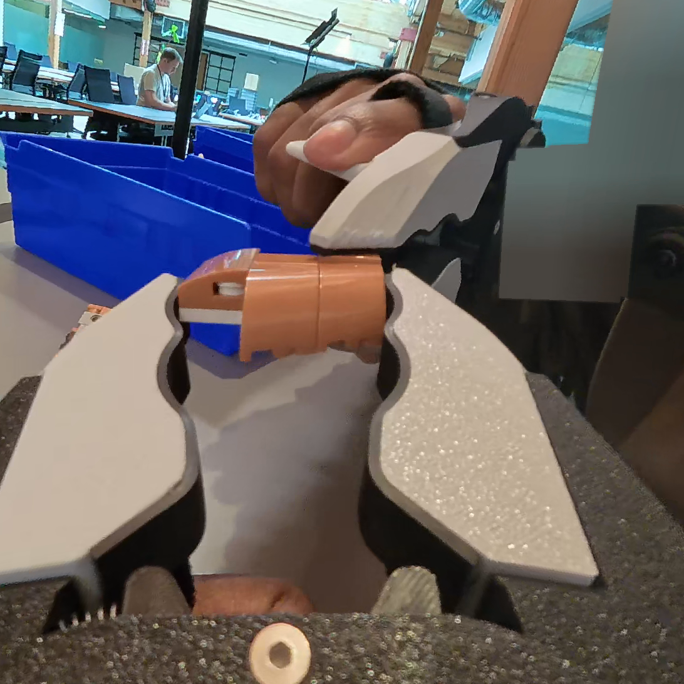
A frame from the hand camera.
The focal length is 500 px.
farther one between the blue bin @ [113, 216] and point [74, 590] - the blue bin @ [113, 216]
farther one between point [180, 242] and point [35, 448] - point [180, 242]
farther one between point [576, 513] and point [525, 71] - point [525, 71]
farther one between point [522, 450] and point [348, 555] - point [348, 555]
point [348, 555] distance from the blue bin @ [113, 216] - 0.30 meters
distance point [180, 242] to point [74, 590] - 0.32 meters
